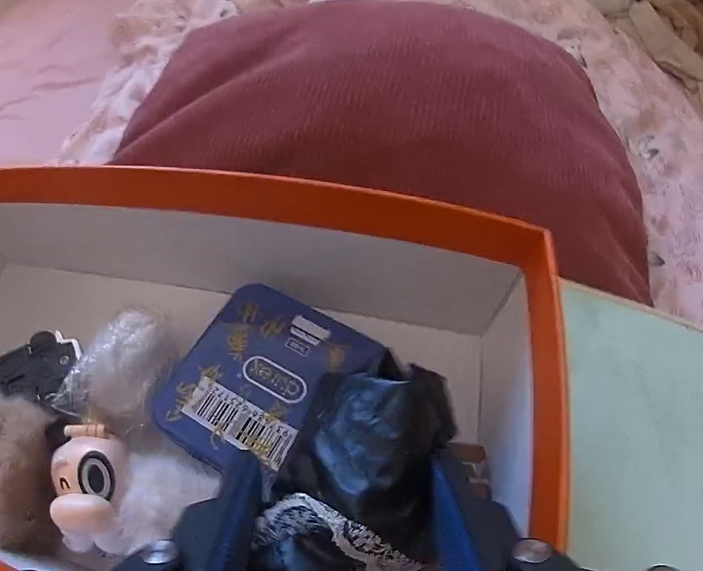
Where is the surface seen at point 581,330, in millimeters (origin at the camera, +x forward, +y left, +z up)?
(211, -113, -19)

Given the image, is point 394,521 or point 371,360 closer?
point 394,521

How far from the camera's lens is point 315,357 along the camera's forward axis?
159mm

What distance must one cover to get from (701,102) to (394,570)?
1.03 meters

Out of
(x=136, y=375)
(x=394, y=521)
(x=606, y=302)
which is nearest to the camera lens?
(x=394, y=521)

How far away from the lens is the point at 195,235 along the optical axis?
0.17m

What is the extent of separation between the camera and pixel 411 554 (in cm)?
10.0

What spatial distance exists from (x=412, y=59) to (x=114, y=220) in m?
0.18

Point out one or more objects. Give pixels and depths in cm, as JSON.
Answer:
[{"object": "orange box", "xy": [239, 194], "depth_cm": 15.8}, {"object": "red pillow", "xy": [382, 111], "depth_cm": 23.6}, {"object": "plush toy", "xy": [81, 488], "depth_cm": 11.4}, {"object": "shiny black bag", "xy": [367, 443], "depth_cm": 10.8}, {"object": "blue tin", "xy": [262, 375], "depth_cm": 15.4}]

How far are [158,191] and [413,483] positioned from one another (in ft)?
0.43

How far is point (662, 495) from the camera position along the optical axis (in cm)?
16.5

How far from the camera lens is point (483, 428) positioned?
163mm

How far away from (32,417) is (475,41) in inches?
11.79

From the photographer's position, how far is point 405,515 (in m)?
0.10

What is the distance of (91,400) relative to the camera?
0.460 ft

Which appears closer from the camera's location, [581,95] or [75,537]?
[75,537]

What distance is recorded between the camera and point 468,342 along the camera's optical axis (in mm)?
188

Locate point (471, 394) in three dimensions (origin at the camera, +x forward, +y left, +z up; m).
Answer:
(0.176, -0.047, -0.042)
